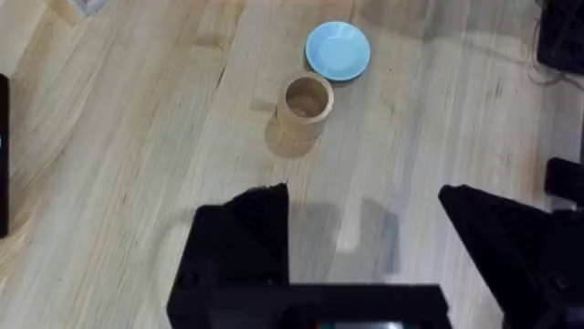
Q: In this picture, how far from the camera is the tan cylindrical container located at [303, 102]? In millimetres, please.
A: 383
Q: Tell me: the spot at pixel [74, 294] or the light-blue dish located at [338, 49], which is nearer the camera?
A: spot at pixel [74, 294]
Q: Give the depth of the spot at pixel [355, 26] relative to the camera. In millimetres, please.
A: 409
Q: How far away from the viewer does the spot at pixel [430, 47] sit? In millimetres, please.
A: 425
Q: Depth order question: does the spot at pixel [380, 314] come after the spot at pixel [46, 41] going away from the camera? Yes or no?
A: no
Q: how far away is the tan cylindrical container located at [303, 102] from the spot at pixel [526, 139]
In millimetres, please.
A: 280
